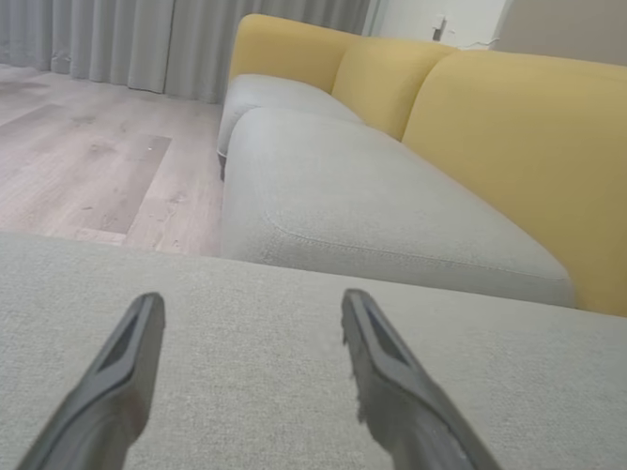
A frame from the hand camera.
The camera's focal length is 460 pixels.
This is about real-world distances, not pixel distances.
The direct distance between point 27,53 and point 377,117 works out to 295.8 cm.
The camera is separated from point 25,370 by 25.9 cm.
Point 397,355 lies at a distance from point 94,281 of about 34.8 cm.
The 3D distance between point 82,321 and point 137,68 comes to 372.6 cm.
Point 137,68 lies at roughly 355.2 cm from the camera.
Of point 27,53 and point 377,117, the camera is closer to point 377,117.
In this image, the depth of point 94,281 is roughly 36.9 cm.
